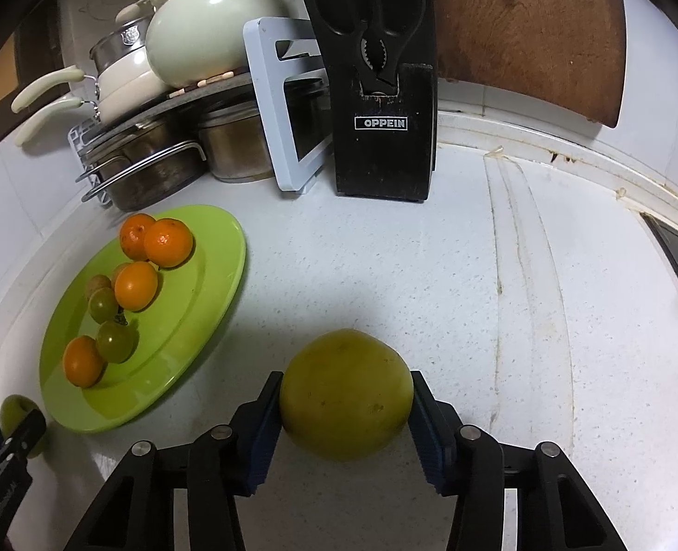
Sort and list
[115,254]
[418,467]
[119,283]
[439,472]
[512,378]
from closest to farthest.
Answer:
[439,472] → [418,467] → [512,378] → [119,283] → [115,254]

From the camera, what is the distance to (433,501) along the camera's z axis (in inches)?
3.30

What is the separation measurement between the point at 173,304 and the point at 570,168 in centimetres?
47.6

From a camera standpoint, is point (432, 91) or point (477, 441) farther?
point (432, 91)

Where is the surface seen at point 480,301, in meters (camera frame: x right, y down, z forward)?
(0.084, 0.014, 0.154)

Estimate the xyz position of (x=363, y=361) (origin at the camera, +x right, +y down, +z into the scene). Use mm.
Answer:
(8, 28, 89)

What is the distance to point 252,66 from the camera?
6.25 inches

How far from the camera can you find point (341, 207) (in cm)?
23.9

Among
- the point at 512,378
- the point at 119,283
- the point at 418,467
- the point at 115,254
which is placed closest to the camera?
the point at 418,467

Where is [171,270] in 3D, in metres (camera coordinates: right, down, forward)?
(-0.134, -0.006, 0.200)

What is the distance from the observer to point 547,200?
0.229 metres

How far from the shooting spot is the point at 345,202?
0.245 meters

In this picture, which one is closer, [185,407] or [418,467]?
[418,467]

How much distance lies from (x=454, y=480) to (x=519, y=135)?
39.4cm

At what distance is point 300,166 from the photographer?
0.798 feet

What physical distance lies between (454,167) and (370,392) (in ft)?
0.925

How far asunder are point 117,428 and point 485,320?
0.745 ft

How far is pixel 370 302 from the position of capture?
0.536 ft

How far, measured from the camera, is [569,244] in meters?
0.182

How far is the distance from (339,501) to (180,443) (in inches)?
3.33

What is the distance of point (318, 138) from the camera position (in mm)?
283

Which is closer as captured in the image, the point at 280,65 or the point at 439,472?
the point at 439,472

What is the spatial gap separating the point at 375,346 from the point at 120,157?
36.9 cm
